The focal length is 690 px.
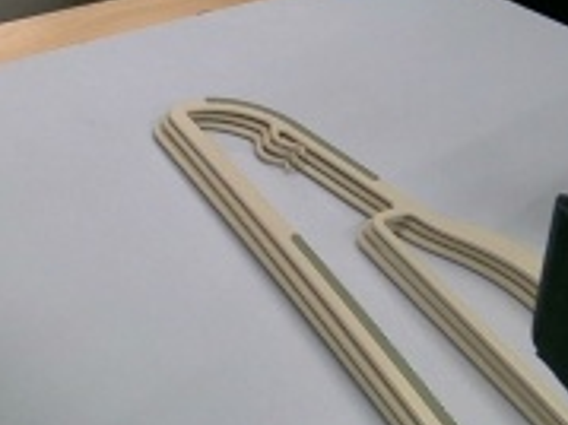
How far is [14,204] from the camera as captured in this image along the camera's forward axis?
1.148 feet

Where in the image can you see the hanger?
[325,293]

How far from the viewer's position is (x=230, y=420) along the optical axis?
0.280 m

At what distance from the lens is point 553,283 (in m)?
0.099

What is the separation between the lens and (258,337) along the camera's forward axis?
31.5cm

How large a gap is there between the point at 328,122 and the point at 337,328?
0.180 metres

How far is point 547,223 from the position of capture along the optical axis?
0.422 m

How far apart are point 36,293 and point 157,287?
57mm

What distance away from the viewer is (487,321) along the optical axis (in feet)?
1.158

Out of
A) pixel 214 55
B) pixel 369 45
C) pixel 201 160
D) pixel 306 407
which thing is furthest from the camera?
pixel 369 45

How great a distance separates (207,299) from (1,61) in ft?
0.933

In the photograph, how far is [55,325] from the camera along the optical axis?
0.298 metres

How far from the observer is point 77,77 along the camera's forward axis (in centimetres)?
45.7

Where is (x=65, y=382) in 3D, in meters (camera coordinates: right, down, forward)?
(-0.091, 0.071, 0.277)

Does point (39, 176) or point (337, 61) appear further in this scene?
point (337, 61)

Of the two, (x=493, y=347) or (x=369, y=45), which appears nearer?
(x=493, y=347)

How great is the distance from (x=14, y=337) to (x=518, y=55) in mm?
464

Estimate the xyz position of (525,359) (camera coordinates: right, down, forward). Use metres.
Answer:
(0.106, 0.066, 0.338)
